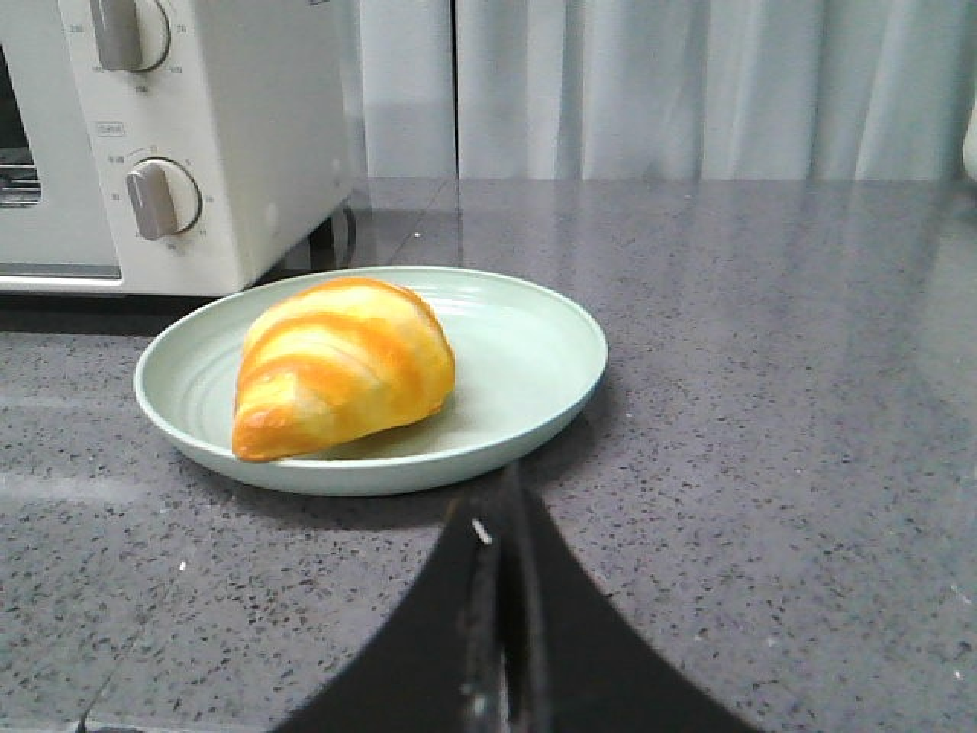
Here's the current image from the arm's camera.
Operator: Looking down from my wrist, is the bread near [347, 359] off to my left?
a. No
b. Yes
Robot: b
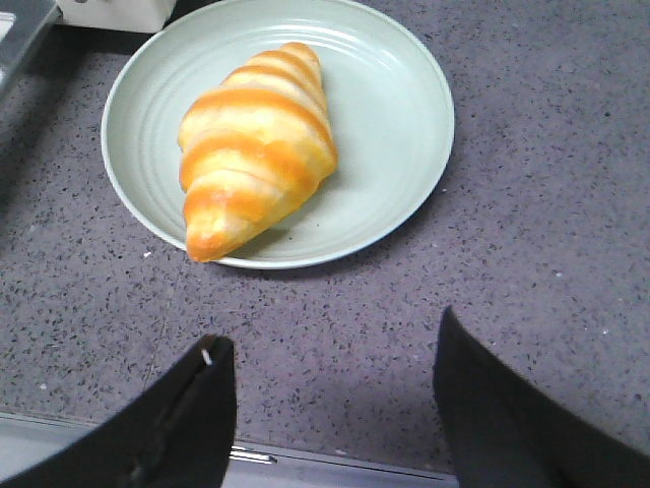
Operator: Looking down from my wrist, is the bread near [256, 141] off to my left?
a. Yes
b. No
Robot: a
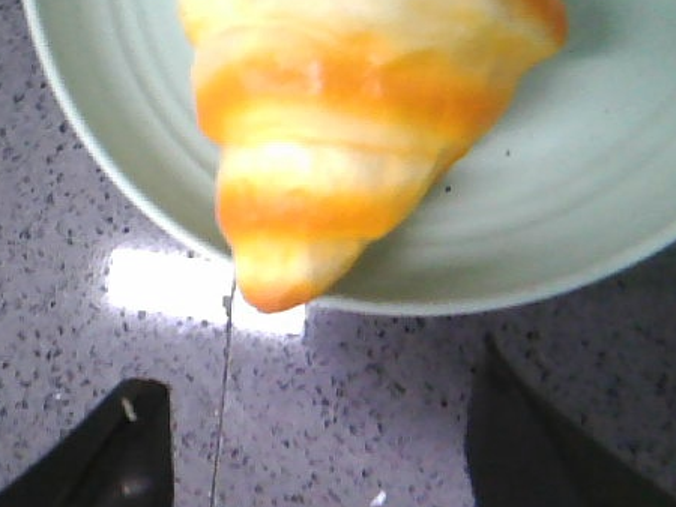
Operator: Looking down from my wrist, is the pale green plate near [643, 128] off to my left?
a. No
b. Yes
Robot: a
